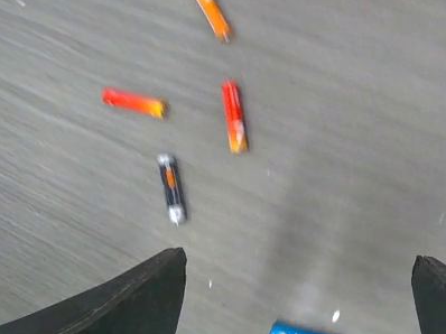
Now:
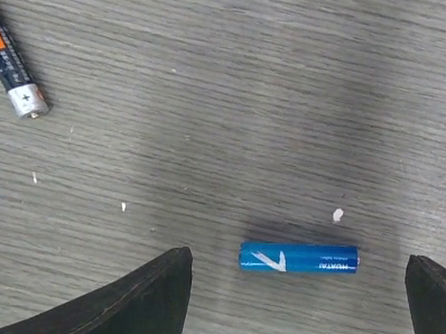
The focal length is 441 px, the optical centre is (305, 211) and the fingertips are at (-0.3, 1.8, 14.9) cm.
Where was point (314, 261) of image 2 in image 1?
out of view
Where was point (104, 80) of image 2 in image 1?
[220, 212]
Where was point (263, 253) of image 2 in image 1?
[285, 331]
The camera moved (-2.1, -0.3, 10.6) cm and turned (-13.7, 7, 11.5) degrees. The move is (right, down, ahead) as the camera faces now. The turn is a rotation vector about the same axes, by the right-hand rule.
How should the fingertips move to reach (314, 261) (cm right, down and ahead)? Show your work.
In image 1: out of view, so can't triangulate
Depth ~ 15.7 cm
Right of the camera = (x - centre x) * depth / focal length = (314 - 305) * 15.7 / 441 = 0.3 cm
Down from the camera = (y - centre y) * depth / focal length = (261 - 211) * 15.7 / 441 = 1.8 cm
Offset = (right, down, depth) - fingertips = (0.3, 1.8, 15.7) - (-0.3, 1.8, 14.9) = (0.6, 0.0, 0.8) cm
Between the fingers? maybe
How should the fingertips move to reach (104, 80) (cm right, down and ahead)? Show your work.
In image 1: (220, 212)
Lens distortion: small
With the camera's turn undone = (220, 212) rotated by (13.7, -7, -11.5) degrees = (151, 127)
Parallax in x = 151 - 104 = 47 px
Pixels from centre = 151 - 305 = -154 px
Depth = (focal length * move right - pixels from centre * move ahead) / parallax = (441 * (-2.1) - (-154) * 10.6) / 47 = (-926.1 - (-1632.4)) / 47 = 706.3 / 47 = 15.0 cm
Right of the camera = (x - centre x) * depth / focal length = (104 - 305) * 15.0 / 441 = -6.8 cm
Down from the camera = (y - centre y) * depth / focal length = (80 - 211) * 15.0 / 441 = -4.5 cm
Offset = (right, down, depth) - fingertips = (-6.8, -4.5, 15.0) - (-0.3, 1.8, 14.9) = (-6.5, -6.3, 0.1) cm
Between the fingers? no
